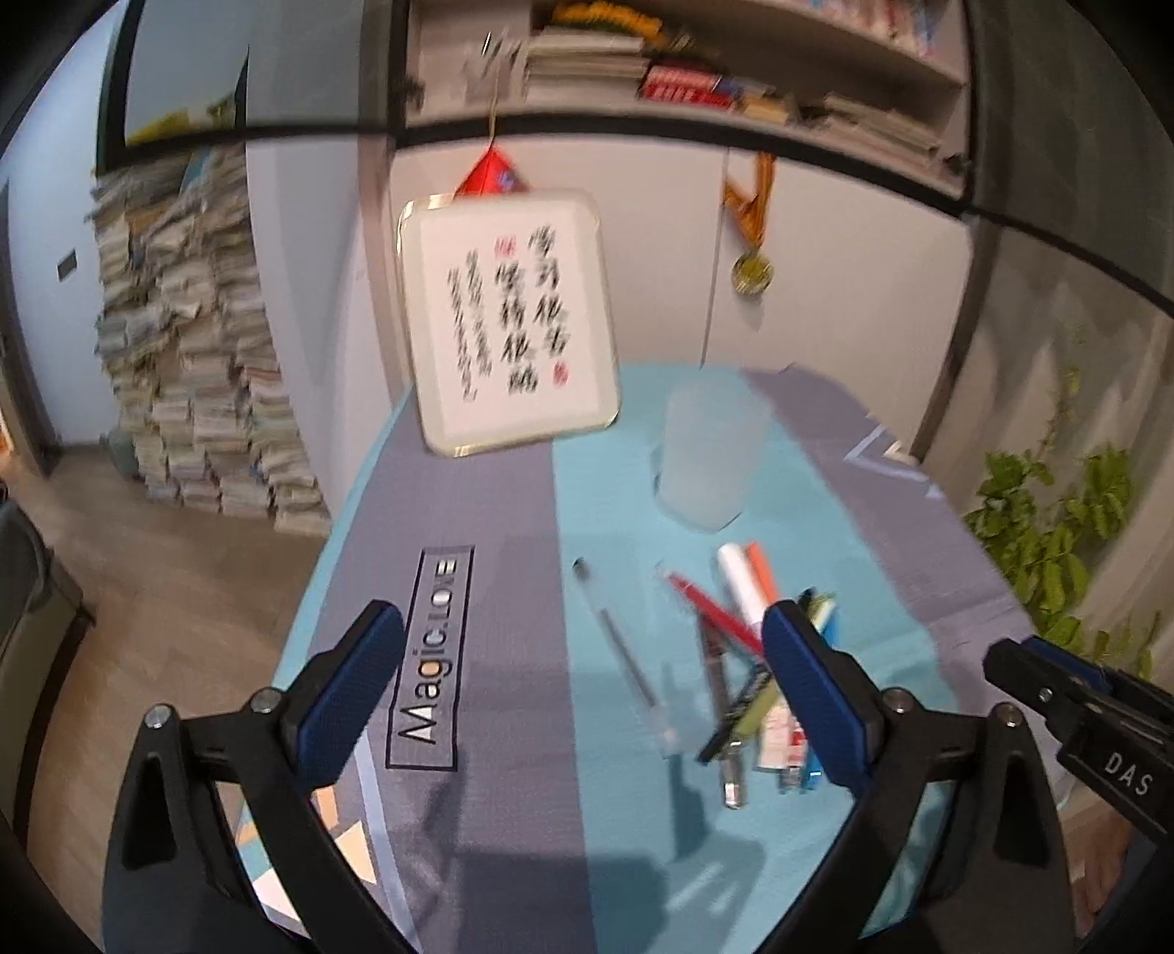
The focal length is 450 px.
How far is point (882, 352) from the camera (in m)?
0.706
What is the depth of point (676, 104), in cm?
49.5
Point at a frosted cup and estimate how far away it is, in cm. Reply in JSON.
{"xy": [709, 456], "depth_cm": 29.7}
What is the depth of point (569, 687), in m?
0.231
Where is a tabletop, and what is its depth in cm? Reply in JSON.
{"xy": [507, 734], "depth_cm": 20.6}
